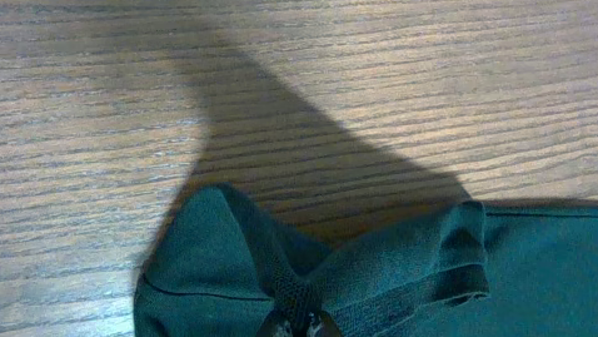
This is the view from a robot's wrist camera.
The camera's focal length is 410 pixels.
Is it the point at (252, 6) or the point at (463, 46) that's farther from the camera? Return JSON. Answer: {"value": "point at (463, 46)"}
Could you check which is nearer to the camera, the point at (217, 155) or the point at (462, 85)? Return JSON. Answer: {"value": "point at (217, 155)"}
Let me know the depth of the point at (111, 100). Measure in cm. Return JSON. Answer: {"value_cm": 18.7}
